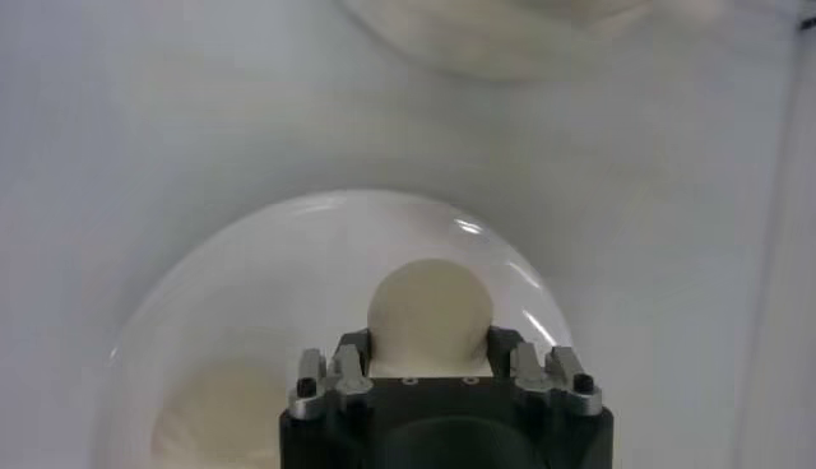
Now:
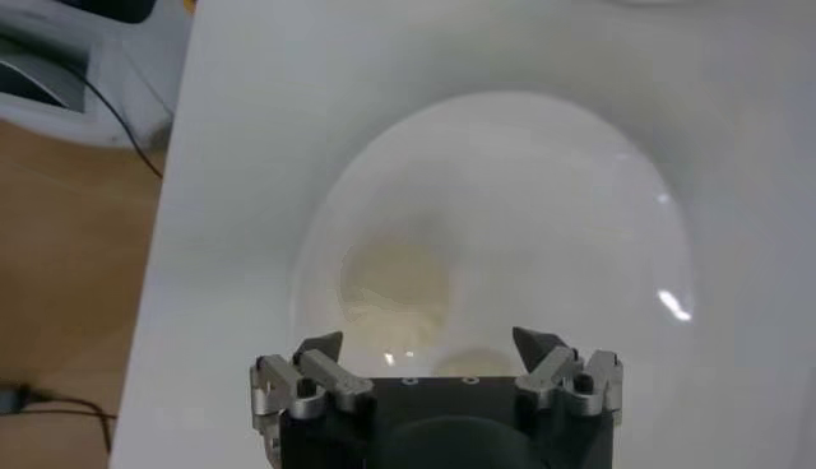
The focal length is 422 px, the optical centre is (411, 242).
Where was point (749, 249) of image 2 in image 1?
[647, 324]
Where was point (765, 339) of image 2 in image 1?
[675, 418]
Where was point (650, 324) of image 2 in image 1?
hidden
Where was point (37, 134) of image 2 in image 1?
out of view
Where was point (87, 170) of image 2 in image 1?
out of view
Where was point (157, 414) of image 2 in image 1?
out of view
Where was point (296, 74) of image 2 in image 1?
[99, 180]
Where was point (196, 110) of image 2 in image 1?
out of view
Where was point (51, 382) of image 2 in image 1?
out of view
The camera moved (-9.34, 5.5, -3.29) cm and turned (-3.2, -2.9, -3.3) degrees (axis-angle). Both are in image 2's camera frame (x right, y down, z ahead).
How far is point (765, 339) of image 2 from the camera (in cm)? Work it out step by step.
Same point in image 1: (675, 418)
Lens distortion: small
With the camera's turn undone = (675, 418) rotated by (3.2, 2.9, 3.3) degrees = (689, 412)
Shift in x = 689 − 765 = -76 px
Pixels from centre = 689 − 411 = 278 px
Depth = (focal length × move right − pixels from centre × move ahead) ÷ shift = (422 × (-9.34) − 278 × (-3.29)) ÷ (-76) = (-3941.48 − (-914.62)) ÷ (-76) = -3026.86 ÷ (-76) = 39.8 cm
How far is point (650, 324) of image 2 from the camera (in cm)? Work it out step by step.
Same point in image 1: hidden, so can't triangulate
Estimated depth ≈ 34.7 cm
